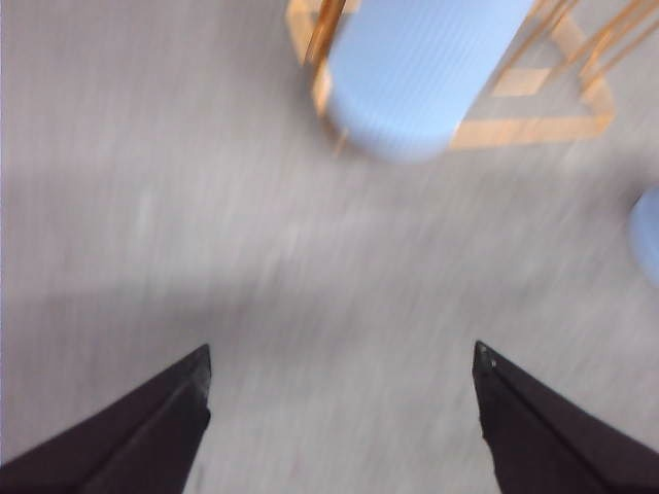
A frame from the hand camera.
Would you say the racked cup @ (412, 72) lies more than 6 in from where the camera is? yes
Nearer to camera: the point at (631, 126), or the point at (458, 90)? The point at (458, 90) is nearer the lens.
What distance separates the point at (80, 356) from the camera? Approximately 8.6 in.
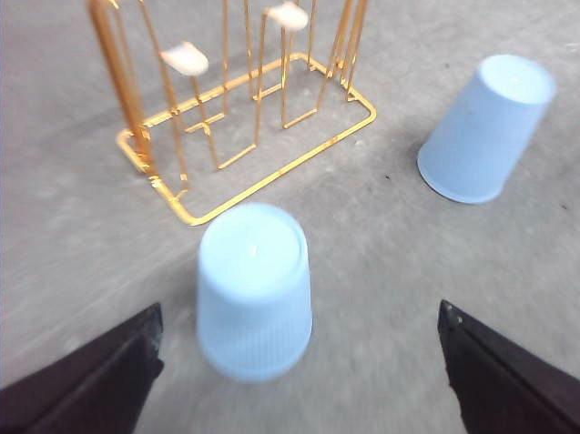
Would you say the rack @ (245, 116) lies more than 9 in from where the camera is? yes
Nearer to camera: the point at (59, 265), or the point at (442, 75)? The point at (59, 265) is nearer the lens.
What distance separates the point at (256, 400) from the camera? Approximately 11.0 in.
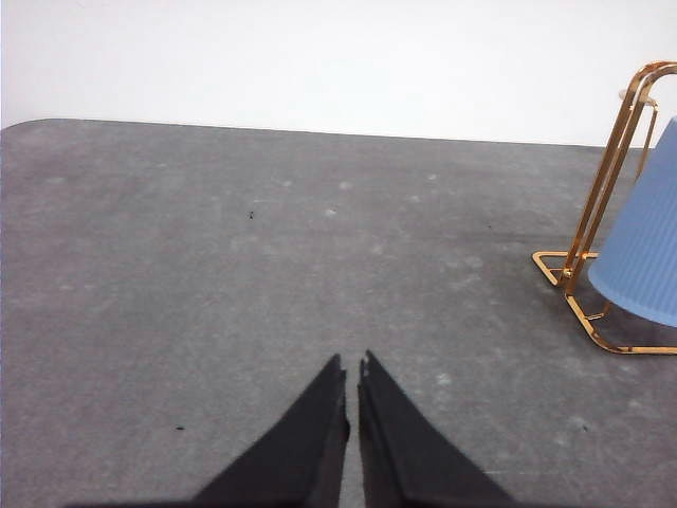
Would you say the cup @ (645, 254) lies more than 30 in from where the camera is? no
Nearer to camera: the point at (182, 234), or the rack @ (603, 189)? The rack @ (603, 189) is nearer the lens.
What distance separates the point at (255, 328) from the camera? Approximately 12.6 in.
